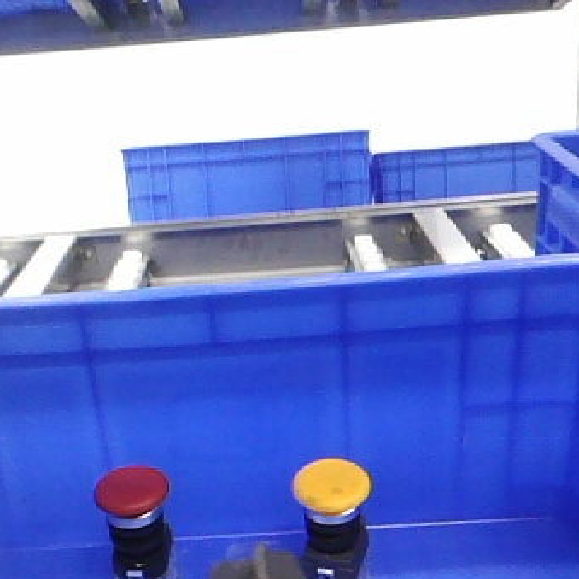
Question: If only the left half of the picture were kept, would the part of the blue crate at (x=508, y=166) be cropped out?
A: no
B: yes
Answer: B

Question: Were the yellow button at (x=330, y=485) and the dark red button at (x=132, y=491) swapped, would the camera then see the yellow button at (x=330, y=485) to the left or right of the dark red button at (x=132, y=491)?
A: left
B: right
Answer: A

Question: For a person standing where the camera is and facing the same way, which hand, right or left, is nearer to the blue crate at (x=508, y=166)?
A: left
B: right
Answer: B

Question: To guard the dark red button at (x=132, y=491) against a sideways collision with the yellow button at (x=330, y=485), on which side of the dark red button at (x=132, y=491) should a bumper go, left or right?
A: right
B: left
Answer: A

